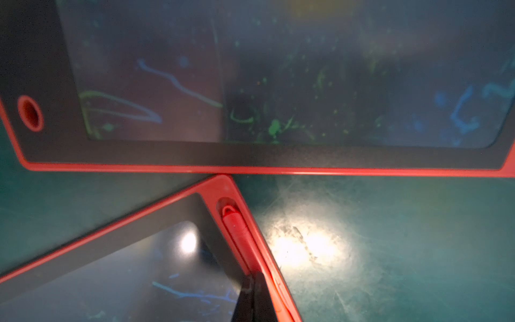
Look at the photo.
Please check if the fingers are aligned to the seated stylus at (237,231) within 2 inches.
Yep
